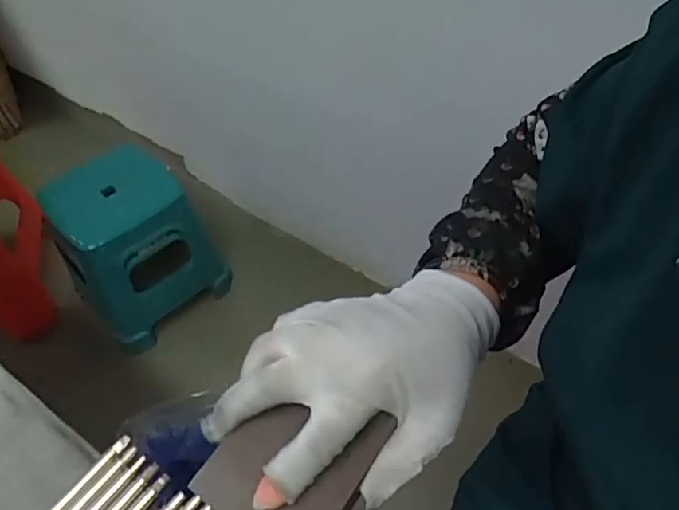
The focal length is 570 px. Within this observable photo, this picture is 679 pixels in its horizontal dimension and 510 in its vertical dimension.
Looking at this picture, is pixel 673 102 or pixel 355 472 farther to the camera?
pixel 355 472

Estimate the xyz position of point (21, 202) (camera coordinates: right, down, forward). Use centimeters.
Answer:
(-80.1, -13.1, 142.7)

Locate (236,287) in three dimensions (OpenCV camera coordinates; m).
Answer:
(-0.246, 0.077, 1.350)

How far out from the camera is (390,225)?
1.175 m

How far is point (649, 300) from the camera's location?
228 millimetres

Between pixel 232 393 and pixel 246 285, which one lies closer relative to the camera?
pixel 232 393

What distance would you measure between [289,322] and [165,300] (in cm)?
96.9

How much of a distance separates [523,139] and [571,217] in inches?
3.61

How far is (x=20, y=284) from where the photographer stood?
120.9 cm

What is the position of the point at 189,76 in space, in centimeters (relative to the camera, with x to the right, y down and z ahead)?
(-30.1, -35.9, 113.6)

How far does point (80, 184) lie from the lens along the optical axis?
3.757 ft

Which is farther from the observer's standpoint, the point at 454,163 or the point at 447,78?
the point at 454,163

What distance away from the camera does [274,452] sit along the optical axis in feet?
0.897

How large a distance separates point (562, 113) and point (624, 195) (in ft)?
0.288

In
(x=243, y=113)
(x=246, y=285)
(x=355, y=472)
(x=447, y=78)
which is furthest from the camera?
(x=246, y=285)

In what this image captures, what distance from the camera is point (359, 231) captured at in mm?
1218

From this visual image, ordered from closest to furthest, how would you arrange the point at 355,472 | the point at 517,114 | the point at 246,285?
1. the point at 355,472
2. the point at 517,114
3. the point at 246,285

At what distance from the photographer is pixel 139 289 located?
1138mm

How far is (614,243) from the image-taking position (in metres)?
0.267

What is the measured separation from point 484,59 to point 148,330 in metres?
0.848

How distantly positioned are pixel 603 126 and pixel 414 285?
0.123m

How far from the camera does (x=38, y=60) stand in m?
1.684

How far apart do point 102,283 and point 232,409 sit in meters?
0.940
